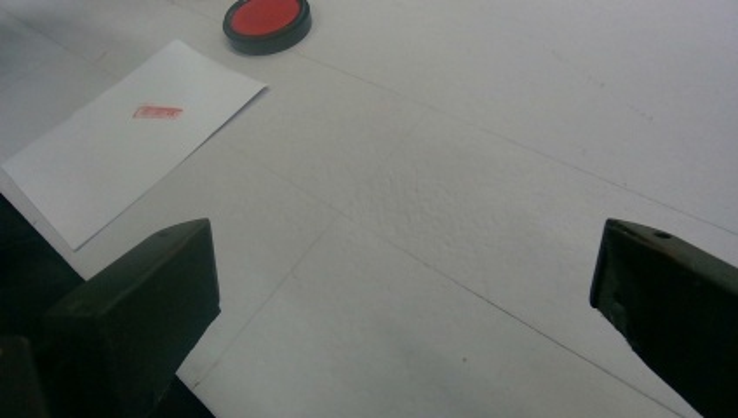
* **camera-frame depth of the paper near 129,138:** 0.254 metres
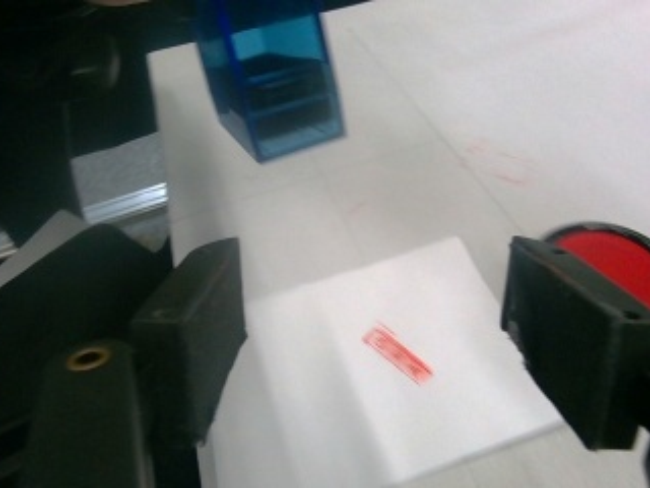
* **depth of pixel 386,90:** 0.364 metres
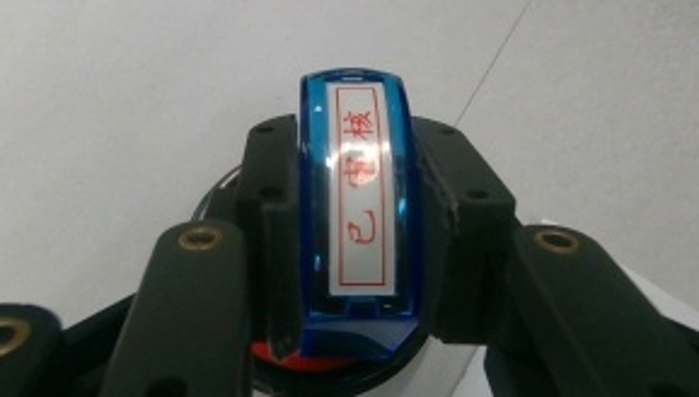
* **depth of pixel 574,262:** 0.077 metres
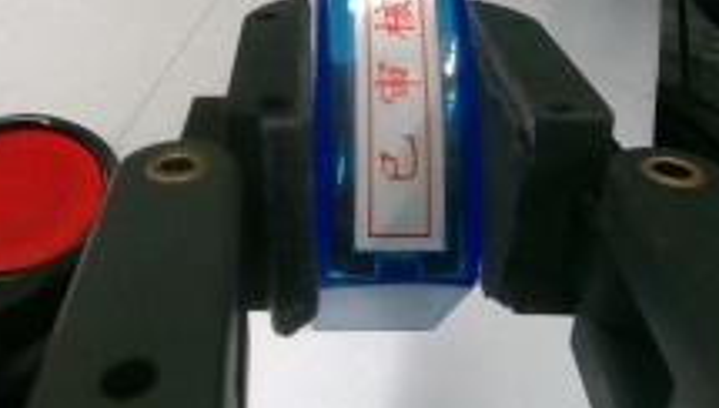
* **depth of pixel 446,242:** 0.101 metres
